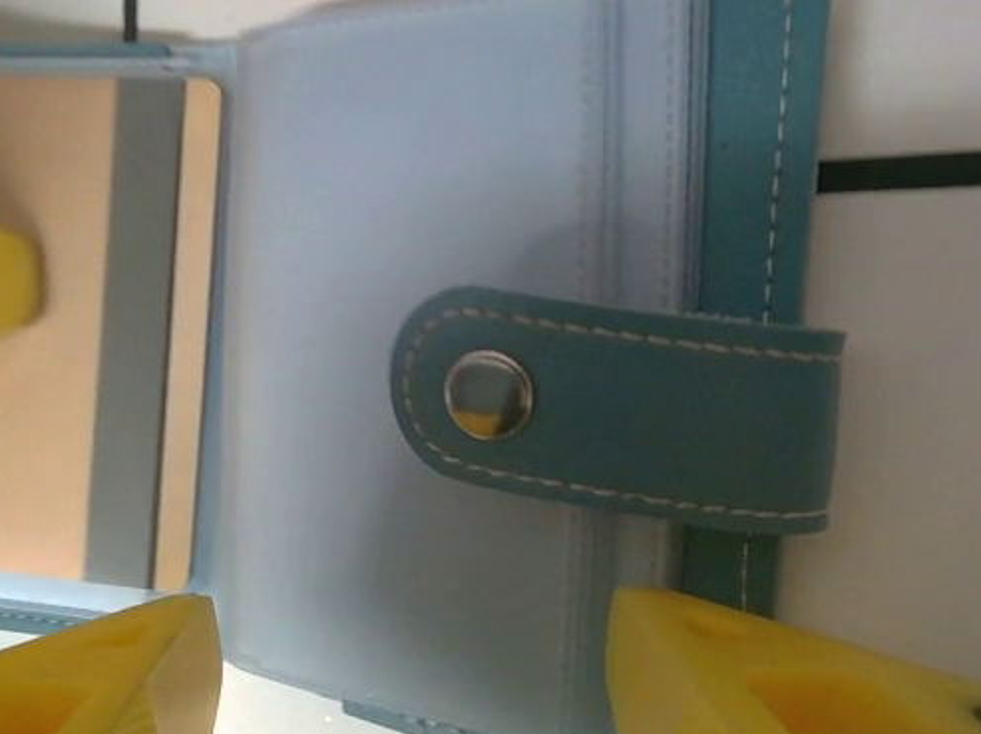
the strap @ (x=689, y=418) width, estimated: 2.1 centimetres.
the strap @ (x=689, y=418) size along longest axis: 4.7 centimetres.
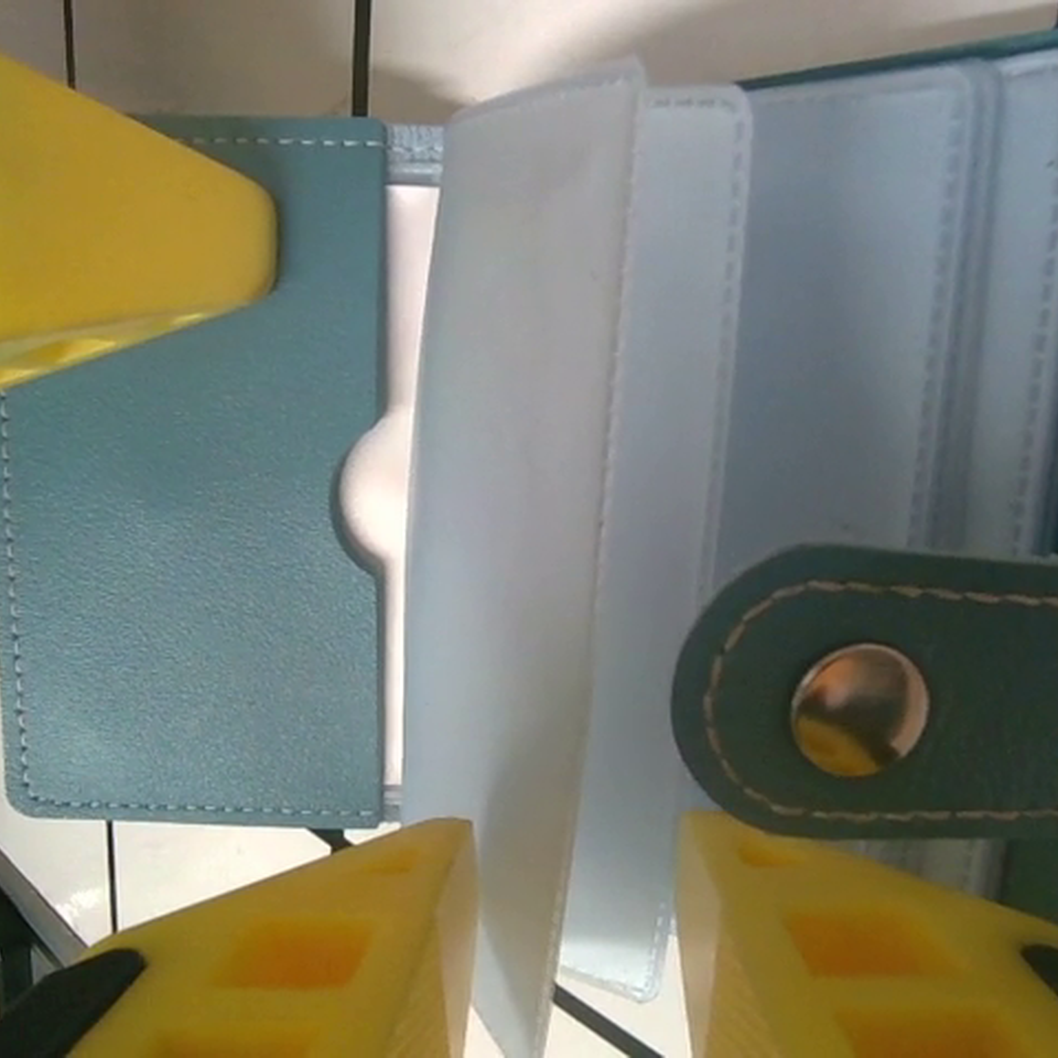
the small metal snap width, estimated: 1.0 centimetres.
